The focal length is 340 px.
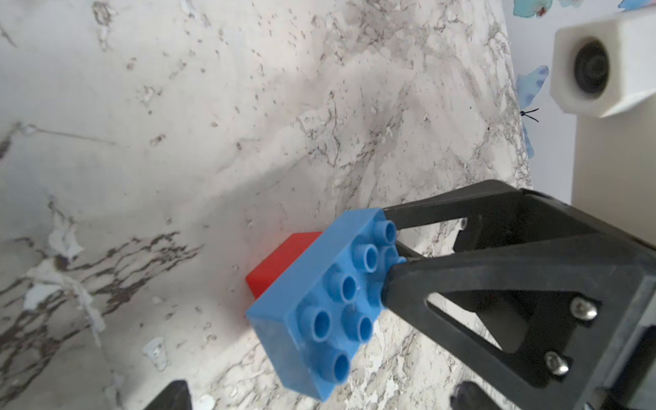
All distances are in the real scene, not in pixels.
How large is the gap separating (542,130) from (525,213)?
1.770 feet

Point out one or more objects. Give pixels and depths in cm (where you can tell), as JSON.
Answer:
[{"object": "red brick", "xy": [281, 258]}, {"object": "blue lego brick", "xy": [325, 302], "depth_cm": 10.7}]

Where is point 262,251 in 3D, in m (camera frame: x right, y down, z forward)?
(-0.027, 0.018, 0.142)

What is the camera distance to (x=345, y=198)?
187 millimetres

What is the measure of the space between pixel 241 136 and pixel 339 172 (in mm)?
63

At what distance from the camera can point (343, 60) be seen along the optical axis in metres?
0.197

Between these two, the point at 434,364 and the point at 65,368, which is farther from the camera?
the point at 434,364

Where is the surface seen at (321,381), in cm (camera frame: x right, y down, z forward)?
(-0.2, 5.0, 10.5)

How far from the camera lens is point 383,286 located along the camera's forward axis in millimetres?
127

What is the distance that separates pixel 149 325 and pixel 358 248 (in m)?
0.071

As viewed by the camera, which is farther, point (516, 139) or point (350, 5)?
point (516, 139)

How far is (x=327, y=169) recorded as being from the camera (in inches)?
7.02

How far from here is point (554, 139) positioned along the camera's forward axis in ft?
1.930

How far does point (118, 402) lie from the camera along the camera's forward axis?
0.322 feet

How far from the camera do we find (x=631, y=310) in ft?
0.306

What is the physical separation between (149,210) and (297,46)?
0.346ft

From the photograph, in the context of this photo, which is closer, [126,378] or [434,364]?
[126,378]

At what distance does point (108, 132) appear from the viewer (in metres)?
0.102
